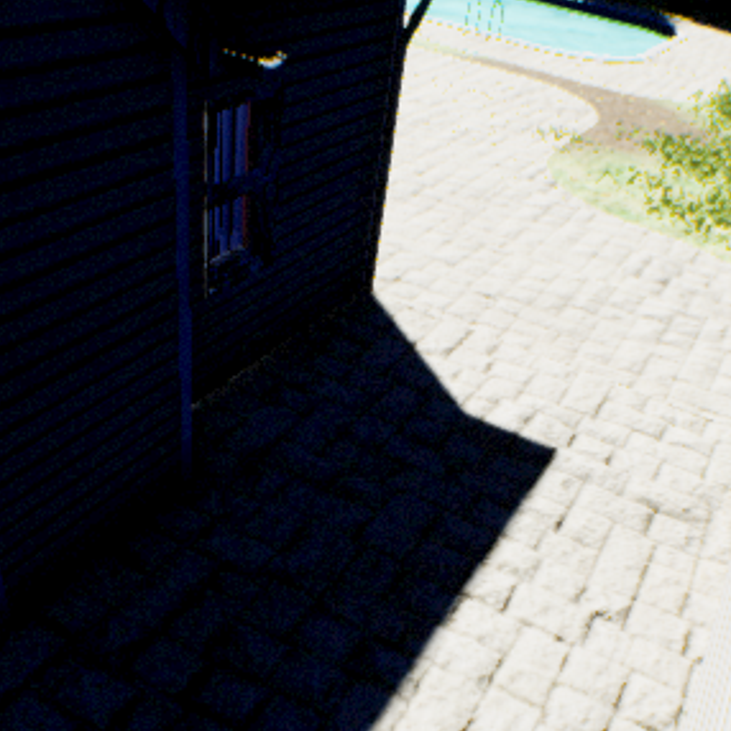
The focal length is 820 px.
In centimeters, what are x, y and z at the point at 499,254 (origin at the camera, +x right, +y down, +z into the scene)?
(185, -142, 1154)

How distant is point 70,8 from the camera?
14.3 feet

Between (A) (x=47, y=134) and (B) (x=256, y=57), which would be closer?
(A) (x=47, y=134)

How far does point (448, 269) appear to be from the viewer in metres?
10.9

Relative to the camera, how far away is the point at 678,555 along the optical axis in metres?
6.60

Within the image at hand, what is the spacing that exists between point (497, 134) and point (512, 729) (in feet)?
43.9

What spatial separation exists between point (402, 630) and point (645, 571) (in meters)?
2.19

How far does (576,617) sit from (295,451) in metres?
2.79

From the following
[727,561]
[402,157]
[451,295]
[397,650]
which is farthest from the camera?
[402,157]

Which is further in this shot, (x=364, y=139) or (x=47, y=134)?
(x=364, y=139)

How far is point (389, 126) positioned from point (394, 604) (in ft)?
17.4

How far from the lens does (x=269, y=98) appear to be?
7316 millimetres

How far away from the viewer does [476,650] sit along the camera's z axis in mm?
5460

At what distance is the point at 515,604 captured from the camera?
232 inches

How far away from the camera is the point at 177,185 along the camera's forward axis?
17.9ft

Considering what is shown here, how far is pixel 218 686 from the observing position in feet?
16.3

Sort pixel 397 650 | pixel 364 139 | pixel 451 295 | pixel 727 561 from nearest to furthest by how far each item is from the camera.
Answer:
pixel 397 650 < pixel 727 561 < pixel 364 139 < pixel 451 295

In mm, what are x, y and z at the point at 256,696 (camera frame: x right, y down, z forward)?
(-687, 2110, 4925)

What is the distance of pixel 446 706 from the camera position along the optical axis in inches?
198

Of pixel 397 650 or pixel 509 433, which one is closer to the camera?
pixel 397 650

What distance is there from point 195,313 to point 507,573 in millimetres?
3405

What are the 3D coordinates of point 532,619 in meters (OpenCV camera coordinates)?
(1.24, 1.89, 5.77)

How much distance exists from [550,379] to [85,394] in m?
5.16
